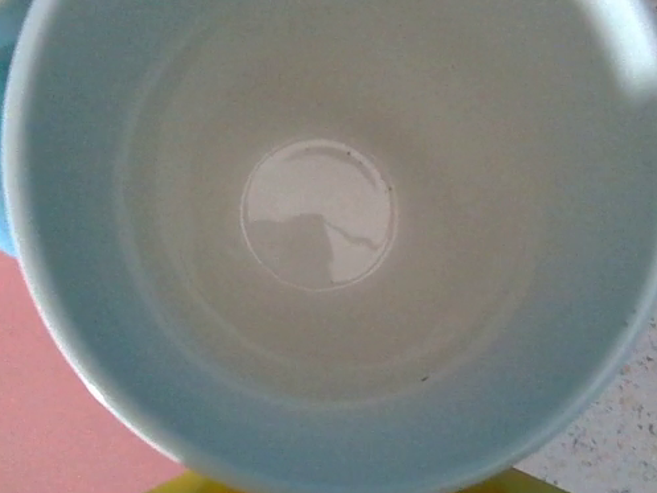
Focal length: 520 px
<question>between the spot at pixel (89,341) and the spot at pixel (562,463) which is further from camera</question>
<answer>the spot at pixel (562,463)</answer>
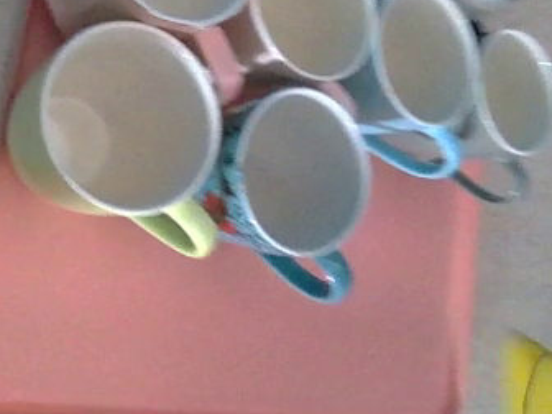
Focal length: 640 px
<question>between the spot at pixel (97,237) and the spot at pixel (375,321) which is further from camera</question>
<answer>the spot at pixel (375,321)</answer>
